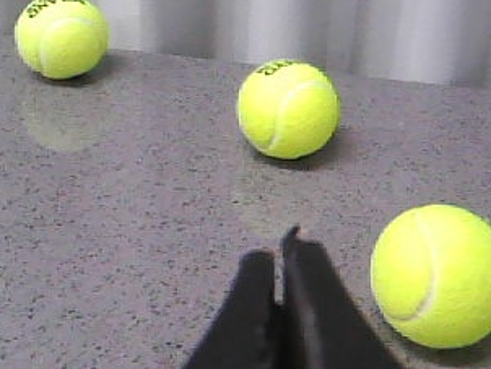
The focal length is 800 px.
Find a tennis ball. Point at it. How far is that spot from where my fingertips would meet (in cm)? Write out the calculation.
Where the fingertips would meet: pixel (290, 306), depth ~ 11.7 cm
Tennis ball: pixel (443, 267), depth ~ 35.5 cm
Forward = object depth - fingertip depth = 35.5 - 11.7 = 23.8 cm
Right of the fingertips ~ 7.4 cm
Down from the fingertips ~ 4.8 cm
Distance = sqrt(forward**2 + right**2 + down**2) = sqrt(23.8**2 + 7.4**2 + 4.8**2) = 25.4 cm
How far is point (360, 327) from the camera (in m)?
0.089
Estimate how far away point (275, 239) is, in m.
0.452
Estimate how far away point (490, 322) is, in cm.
36.4
